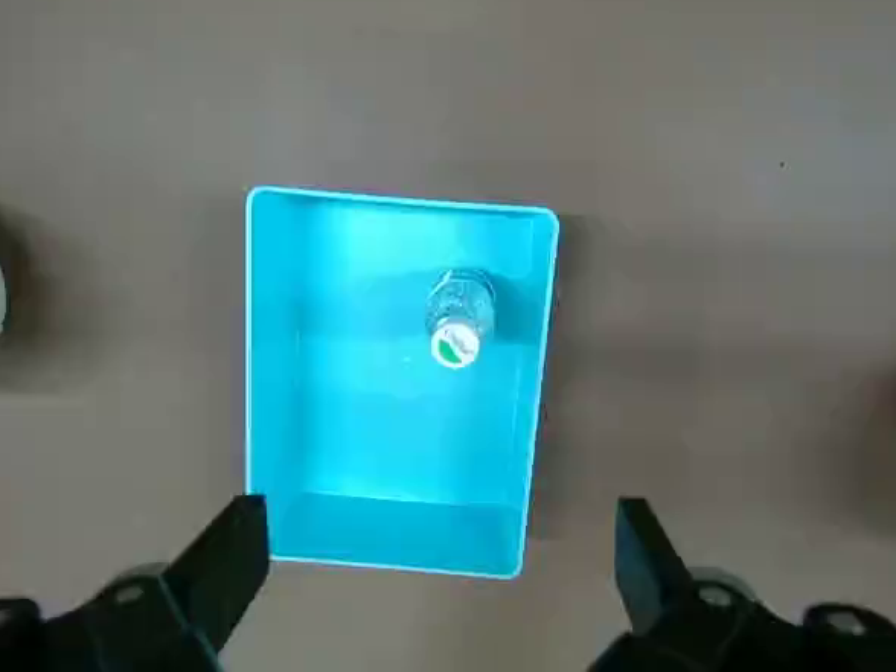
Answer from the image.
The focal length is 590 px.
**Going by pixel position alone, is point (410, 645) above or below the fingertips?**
below

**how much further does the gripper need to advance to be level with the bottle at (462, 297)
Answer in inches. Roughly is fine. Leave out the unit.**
12

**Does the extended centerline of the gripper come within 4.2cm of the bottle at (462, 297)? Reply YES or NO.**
YES

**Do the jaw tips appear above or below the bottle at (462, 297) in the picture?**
below

